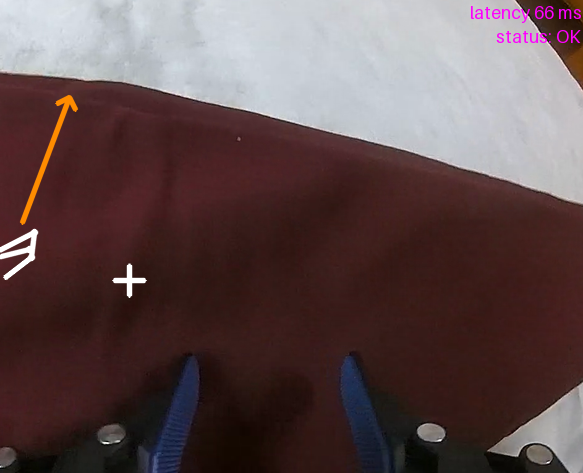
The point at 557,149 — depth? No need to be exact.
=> 41 cm.
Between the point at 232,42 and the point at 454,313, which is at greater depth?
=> The point at 232,42.
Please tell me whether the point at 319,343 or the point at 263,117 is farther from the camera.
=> The point at 263,117.
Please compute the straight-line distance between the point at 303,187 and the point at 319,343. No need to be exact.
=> 7 cm.
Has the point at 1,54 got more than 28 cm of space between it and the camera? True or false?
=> False.
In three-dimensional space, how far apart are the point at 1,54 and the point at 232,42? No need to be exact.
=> 15 cm.
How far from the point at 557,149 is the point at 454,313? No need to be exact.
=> 39 cm.
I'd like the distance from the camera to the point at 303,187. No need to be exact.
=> 18 cm.
